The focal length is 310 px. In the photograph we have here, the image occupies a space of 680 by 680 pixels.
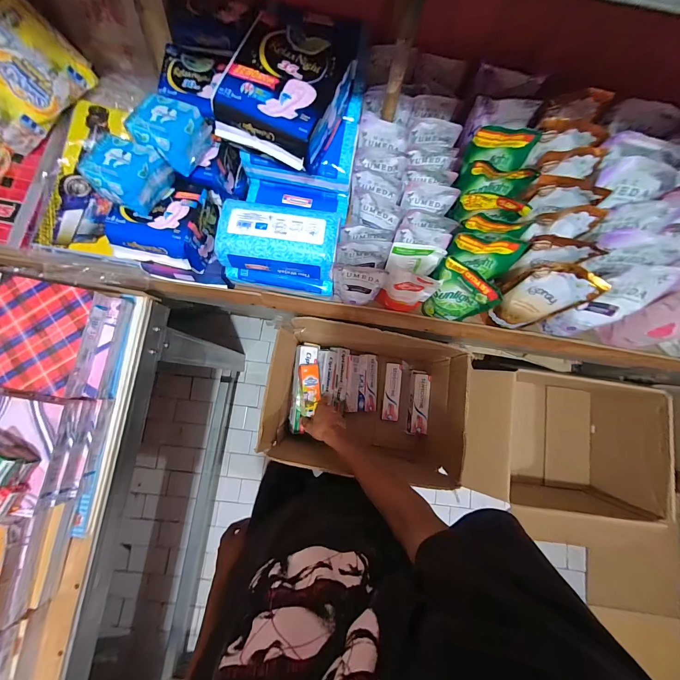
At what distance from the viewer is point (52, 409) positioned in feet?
1.534

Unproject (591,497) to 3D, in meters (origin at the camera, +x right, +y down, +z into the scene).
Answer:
(0.650, 0.406, 0.801)

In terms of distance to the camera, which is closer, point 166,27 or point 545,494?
point 166,27

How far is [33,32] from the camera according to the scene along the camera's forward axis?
19.92 inches

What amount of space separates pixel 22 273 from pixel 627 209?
1.008m

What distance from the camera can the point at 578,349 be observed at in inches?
23.52

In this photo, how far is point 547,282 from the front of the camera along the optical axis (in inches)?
19.19

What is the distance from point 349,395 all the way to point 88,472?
22.43 inches

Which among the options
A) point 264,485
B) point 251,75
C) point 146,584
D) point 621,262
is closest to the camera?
point 251,75

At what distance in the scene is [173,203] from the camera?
46.4 centimetres

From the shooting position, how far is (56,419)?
0.463 m

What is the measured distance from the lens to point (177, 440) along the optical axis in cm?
130.1

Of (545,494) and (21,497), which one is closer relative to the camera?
(21,497)

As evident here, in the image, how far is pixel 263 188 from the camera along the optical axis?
58.8 centimetres

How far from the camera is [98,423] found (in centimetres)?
53.1

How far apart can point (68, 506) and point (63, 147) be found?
2.106 ft

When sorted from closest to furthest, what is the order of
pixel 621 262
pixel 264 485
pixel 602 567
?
pixel 621 262, pixel 264 485, pixel 602 567

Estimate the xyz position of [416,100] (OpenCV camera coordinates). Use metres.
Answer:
(0.133, -0.414, 0.538)

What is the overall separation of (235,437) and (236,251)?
103.6 centimetres

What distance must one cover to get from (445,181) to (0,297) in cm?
75.5

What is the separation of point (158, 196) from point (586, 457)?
124.4cm

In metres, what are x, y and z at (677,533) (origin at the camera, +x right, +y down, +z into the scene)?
(1.456, 0.835, 1.339)

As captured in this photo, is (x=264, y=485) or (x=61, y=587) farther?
(x=264, y=485)
